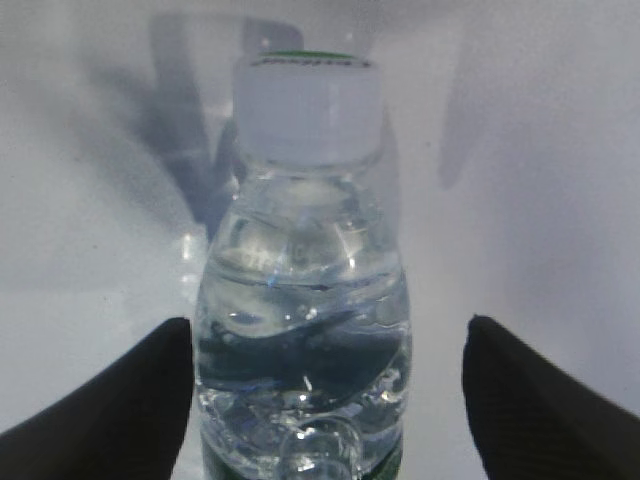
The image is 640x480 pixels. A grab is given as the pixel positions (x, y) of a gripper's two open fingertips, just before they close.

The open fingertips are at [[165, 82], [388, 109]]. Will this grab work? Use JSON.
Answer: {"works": true}

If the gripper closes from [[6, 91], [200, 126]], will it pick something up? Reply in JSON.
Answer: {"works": false, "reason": "misses"}

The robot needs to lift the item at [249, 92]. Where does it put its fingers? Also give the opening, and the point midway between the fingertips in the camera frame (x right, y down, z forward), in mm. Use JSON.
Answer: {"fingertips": [[192, 83], [365, 104]], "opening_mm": 42, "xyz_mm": [-9, -31, 119]}

